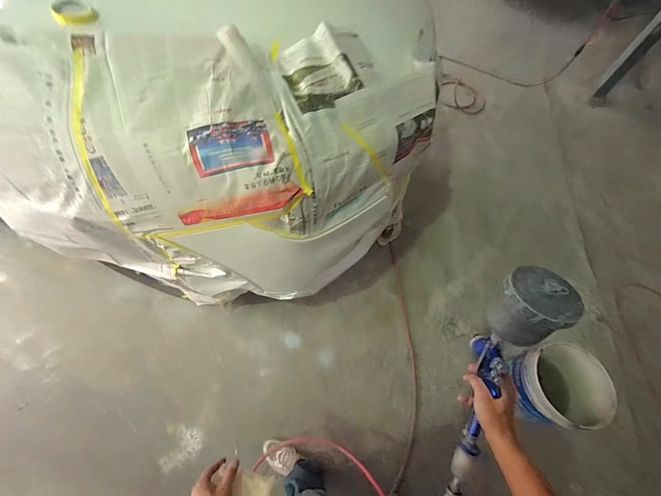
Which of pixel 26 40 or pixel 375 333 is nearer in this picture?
pixel 26 40

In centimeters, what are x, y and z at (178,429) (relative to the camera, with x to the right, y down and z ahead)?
(-63.8, 76.2, 121.9)

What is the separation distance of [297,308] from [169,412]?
2.270ft

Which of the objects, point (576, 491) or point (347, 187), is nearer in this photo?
point (347, 187)

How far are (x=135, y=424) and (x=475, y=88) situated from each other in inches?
118.46

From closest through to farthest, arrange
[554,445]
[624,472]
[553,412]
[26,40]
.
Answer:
[26,40] → [553,412] → [624,472] → [554,445]

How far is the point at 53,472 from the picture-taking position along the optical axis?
1132mm

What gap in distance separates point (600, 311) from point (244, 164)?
6.328ft

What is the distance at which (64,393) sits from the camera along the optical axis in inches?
49.97

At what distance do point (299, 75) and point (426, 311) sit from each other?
1.235 meters

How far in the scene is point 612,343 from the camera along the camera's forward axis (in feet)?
4.535

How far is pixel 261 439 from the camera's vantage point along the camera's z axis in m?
1.205

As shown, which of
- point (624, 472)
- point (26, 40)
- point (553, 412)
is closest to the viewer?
point (26, 40)

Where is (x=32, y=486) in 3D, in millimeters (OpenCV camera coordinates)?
(-1137, 907, 1108)

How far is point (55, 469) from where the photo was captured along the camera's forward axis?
1140 mm

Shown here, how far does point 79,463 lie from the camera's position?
3.808ft

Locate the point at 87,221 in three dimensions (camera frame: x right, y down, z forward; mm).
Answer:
(-688, -74, 822)

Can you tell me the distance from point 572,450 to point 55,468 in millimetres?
2137

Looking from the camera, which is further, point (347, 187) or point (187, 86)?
point (347, 187)

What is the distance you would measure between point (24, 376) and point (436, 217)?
215.5 cm

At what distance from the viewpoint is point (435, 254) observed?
167.0cm

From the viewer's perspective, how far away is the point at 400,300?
154.5cm

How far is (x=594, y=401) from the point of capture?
1134 millimetres
